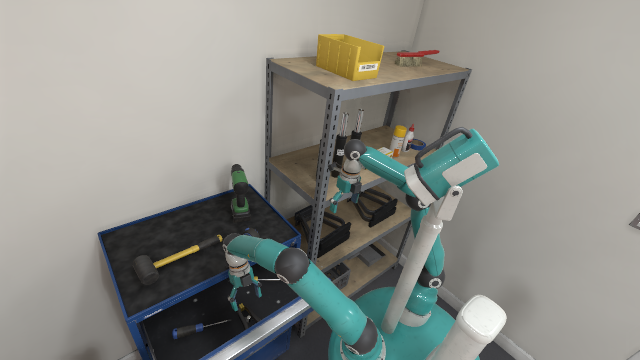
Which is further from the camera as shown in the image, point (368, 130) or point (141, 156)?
point (368, 130)

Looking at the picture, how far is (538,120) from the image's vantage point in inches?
59.30

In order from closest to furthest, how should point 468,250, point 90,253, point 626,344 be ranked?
point 90,253 → point 626,344 → point 468,250

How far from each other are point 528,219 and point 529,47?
2.957 ft

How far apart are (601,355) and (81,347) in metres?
2.63

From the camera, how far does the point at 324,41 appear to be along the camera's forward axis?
1.21 m

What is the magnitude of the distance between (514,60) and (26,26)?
1.91 m

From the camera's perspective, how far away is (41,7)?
2.648ft

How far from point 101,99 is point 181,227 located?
0.57 m

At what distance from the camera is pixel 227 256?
0.99 meters

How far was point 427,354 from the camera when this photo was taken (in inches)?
42.00

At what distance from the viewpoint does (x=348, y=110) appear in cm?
182.0

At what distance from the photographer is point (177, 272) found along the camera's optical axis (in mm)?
1101

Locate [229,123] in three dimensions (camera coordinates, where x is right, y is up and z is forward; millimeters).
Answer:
(-405, 253, 1344)

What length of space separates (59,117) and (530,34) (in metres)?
1.95

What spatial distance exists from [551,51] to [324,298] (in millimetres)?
1517

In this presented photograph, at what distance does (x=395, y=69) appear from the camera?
4.638ft

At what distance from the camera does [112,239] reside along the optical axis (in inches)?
46.98

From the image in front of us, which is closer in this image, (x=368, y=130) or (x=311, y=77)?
(x=311, y=77)

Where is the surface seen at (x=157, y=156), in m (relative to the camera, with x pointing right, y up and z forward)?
(-0.654, 0.095, 1.208)

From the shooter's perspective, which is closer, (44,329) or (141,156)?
(141,156)

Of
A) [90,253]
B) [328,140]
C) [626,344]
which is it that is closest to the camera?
[328,140]

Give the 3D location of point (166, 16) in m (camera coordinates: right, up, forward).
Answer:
(-0.510, 0.543, 0.997)
